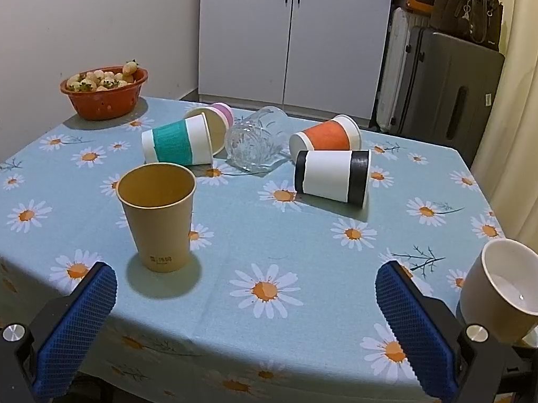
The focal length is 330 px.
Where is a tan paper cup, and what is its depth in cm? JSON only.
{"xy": [157, 218], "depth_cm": 25.1}
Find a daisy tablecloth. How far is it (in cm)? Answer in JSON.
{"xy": [301, 238], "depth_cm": 34.8}
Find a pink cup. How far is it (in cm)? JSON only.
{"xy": [220, 114], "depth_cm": 47.2}
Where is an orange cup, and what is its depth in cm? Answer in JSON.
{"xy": [328, 135], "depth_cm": 44.8}
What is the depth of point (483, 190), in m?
1.021
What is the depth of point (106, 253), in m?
0.309
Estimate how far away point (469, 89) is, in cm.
98.3
